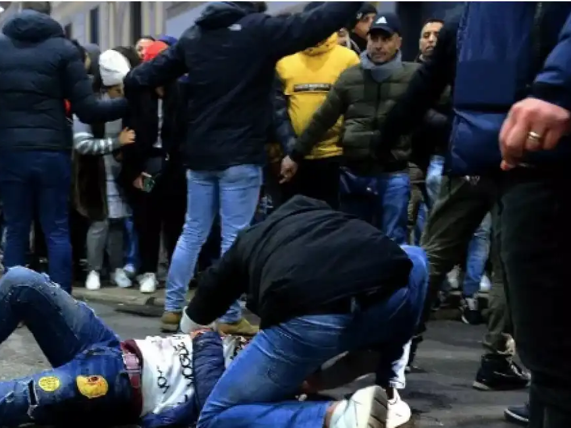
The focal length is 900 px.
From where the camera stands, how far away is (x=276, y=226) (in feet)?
8.21

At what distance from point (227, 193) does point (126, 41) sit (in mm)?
11631

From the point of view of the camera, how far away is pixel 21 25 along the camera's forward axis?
15.2ft

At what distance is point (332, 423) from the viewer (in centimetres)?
237

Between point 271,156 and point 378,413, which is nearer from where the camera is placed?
point 378,413

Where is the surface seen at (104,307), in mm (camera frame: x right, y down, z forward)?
(-1072, 552, 5336)

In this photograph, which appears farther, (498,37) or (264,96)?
(264,96)

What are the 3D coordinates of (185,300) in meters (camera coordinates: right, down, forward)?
(-0.50, 0.43, 4.50)

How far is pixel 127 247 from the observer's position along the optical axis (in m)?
6.41

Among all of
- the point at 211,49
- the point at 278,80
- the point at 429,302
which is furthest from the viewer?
the point at 278,80

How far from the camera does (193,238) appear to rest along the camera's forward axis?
4.32 m

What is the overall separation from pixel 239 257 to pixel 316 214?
243mm

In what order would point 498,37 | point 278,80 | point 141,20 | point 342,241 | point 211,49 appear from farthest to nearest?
point 141,20, point 278,80, point 211,49, point 342,241, point 498,37

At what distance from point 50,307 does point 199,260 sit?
10.2 ft

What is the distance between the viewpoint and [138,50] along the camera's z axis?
6473 millimetres

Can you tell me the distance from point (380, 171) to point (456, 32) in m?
1.88

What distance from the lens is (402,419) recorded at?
2.77m

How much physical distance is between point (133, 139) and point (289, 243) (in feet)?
10.8

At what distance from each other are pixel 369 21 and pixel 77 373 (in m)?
3.60

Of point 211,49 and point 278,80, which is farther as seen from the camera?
point 278,80

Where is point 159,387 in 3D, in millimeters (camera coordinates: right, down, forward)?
(-386, 532, 2767)

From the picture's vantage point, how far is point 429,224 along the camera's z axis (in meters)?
3.21

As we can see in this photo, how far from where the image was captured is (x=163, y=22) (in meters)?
13.5
